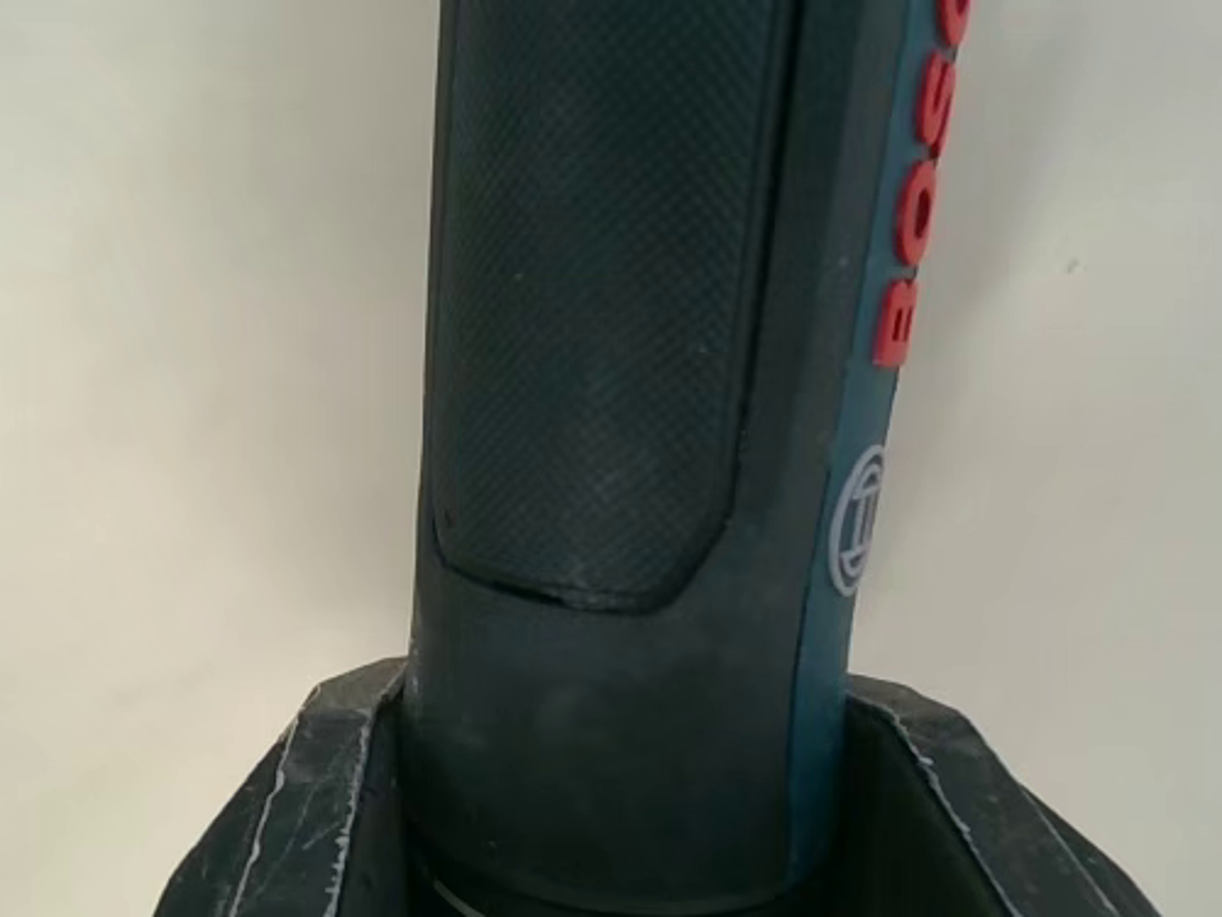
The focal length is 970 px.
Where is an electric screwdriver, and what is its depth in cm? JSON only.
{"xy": [683, 189], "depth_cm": 5.9}
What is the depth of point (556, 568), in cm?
6.6
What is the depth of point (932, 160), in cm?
6.3
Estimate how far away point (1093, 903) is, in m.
0.060
